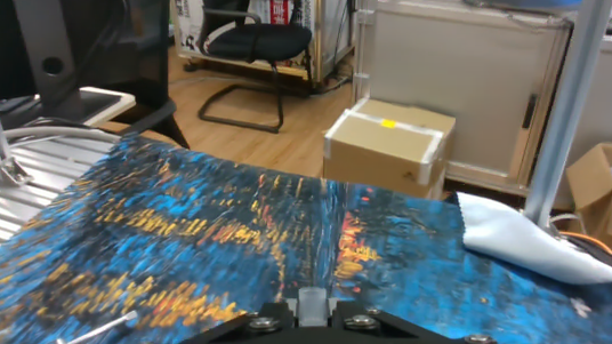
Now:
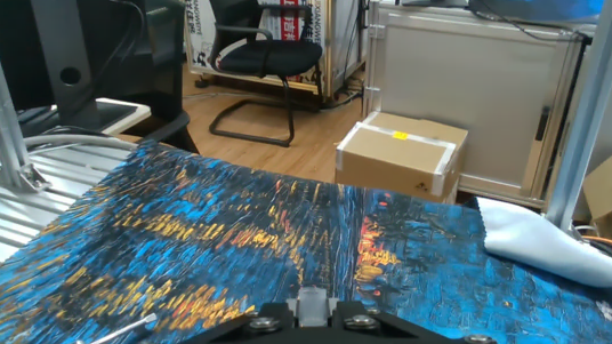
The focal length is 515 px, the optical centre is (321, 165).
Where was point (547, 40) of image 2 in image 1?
[535, 27]
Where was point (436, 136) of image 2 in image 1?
[424, 124]
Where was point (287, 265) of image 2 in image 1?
[268, 262]
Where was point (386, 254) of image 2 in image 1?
[367, 250]
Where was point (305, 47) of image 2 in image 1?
[294, 31]
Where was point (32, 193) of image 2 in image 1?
[14, 187]
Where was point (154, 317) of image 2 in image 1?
[135, 314]
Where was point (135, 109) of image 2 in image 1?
[119, 98]
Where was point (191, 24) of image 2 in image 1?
[179, 7]
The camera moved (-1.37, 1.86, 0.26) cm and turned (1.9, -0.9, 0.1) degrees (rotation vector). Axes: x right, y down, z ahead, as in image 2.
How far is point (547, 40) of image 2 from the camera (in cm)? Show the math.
Match in image 1: (535, 27)
Lens distortion: small
Corrected for the turn = (535, 27) rotated by (-1.9, 0.9, -0.1) degrees = (542, 44)
Parallax in x = 542 - 547 = -5 px, too small to triangulate
Depth ≈ 178.3 cm
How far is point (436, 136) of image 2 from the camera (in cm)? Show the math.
Match in image 1: (424, 124)
Lens distortion: small
Corrected for the turn = (424, 124) rotated by (-1.9, 0.9, -0.1) degrees = (432, 141)
Parallax in y = 141 - 136 = 5 px, too small to triangulate
Depth ≈ 196.6 cm
